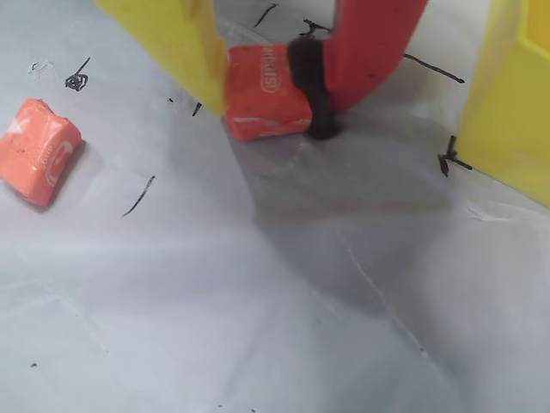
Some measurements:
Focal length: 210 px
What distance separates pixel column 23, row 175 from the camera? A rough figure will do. That's 9 centimetres.
